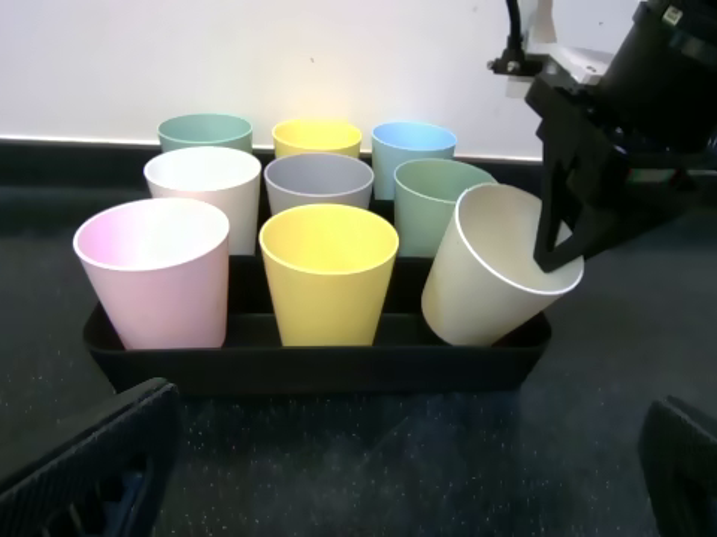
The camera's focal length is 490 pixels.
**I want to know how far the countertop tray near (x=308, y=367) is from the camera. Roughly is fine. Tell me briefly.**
From the lens, the countertop tray near (x=308, y=367) is about 0.27 meters away.

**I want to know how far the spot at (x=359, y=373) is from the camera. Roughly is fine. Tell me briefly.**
From the lens, the spot at (x=359, y=373) is about 0.28 meters away.

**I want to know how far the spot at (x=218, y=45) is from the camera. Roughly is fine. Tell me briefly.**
From the lens, the spot at (x=218, y=45) is about 0.41 meters away.

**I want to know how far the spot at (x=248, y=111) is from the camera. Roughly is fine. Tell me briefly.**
From the lens, the spot at (x=248, y=111) is about 0.44 meters away.

